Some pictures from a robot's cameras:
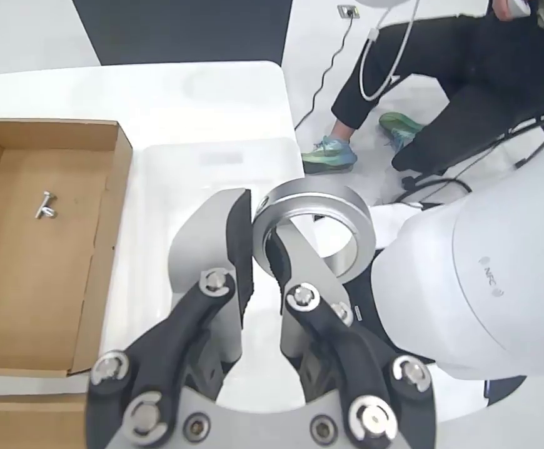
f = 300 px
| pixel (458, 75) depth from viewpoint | 99.8 cm |
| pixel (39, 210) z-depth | 39.7 cm |
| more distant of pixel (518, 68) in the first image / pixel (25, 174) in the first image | pixel (518, 68) in the first image |
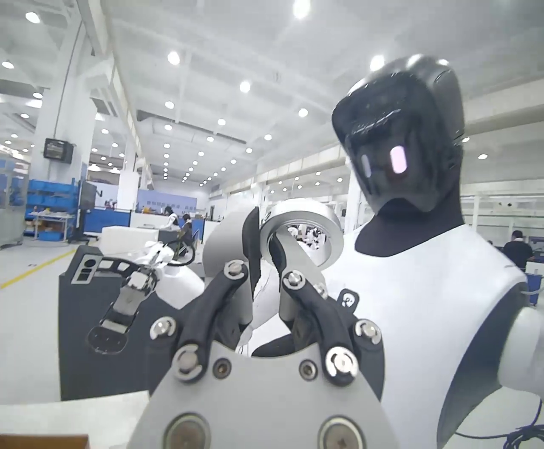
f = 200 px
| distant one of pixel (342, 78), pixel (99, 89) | pixel (99, 89) |
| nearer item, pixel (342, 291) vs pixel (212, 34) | pixel (342, 291) |
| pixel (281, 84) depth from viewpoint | 454.4 cm |
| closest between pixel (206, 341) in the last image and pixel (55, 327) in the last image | pixel (206, 341) in the last image |
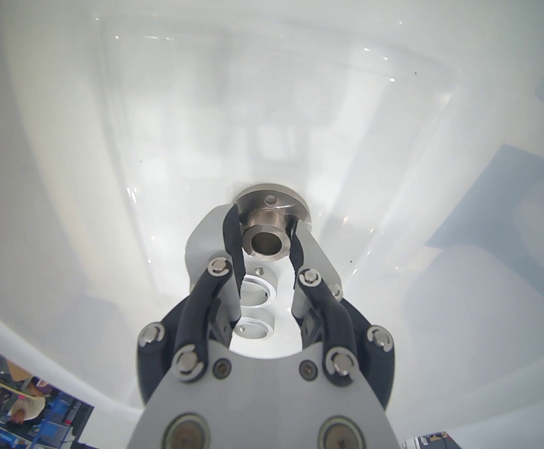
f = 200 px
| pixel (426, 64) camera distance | 8.0 cm |
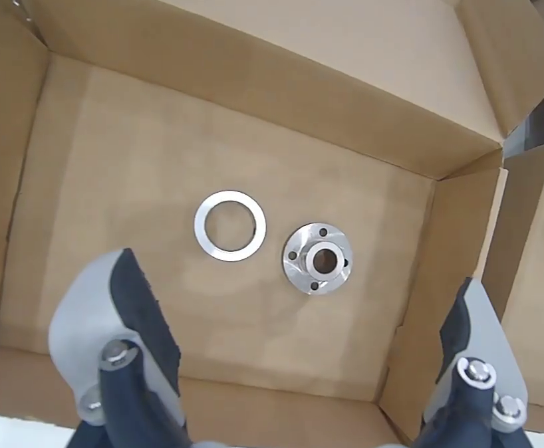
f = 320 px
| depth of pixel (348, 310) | 25.0 cm |
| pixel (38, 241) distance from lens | 22.0 cm |
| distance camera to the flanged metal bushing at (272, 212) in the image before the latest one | 12.4 cm |
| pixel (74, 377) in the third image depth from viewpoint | 11.6 cm |
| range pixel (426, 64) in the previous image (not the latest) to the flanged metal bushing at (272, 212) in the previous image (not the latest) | 10.0 cm |
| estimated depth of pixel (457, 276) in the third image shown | 19.5 cm |
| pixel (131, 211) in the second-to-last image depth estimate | 14.8 cm |
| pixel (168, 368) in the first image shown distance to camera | 6.8 cm |
